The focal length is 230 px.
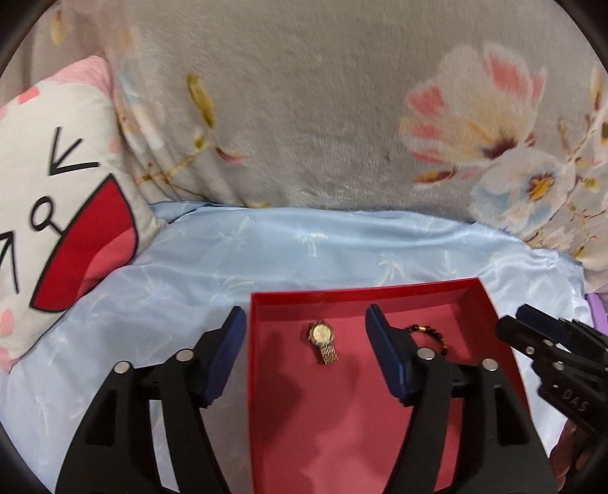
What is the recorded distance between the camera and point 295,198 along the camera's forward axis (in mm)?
309

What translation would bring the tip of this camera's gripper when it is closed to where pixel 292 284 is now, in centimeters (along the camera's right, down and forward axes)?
(-1.1, 0.3, 10.4)

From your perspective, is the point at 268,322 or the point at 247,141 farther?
the point at 247,141

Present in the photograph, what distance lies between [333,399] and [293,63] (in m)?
0.302

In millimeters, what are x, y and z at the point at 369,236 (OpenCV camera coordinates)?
(82, -12, 284)

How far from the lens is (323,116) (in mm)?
215

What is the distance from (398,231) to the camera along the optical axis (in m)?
0.284

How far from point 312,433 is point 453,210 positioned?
332 mm

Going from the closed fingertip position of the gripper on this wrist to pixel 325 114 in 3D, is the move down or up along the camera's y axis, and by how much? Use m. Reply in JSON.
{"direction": "up", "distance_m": 0.170}

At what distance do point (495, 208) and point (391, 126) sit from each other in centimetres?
21.9

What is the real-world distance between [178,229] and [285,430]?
255 millimetres

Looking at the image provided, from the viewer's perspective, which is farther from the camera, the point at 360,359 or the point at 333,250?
the point at 333,250

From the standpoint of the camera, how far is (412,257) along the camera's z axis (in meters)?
0.265

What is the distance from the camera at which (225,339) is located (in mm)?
86

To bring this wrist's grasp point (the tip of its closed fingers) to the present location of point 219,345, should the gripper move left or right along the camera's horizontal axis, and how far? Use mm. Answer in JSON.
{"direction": "left", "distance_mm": 33}

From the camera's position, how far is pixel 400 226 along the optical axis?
0.932 ft

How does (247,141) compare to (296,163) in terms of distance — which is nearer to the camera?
(247,141)

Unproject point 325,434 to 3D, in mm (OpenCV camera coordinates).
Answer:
(17, 150, 142)

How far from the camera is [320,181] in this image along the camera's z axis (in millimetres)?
285

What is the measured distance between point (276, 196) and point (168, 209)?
0.532 feet

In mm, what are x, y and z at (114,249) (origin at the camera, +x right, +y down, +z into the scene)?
(-224, 3, 209)

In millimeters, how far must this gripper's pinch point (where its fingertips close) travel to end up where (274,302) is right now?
66

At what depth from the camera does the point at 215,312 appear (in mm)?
209

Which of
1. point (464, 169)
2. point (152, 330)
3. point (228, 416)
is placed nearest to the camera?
point (228, 416)

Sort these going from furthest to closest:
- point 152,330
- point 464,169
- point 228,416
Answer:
1. point 464,169
2. point 152,330
3. point 228,416

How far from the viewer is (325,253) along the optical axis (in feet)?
0.880

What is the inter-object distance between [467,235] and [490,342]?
16.5cm
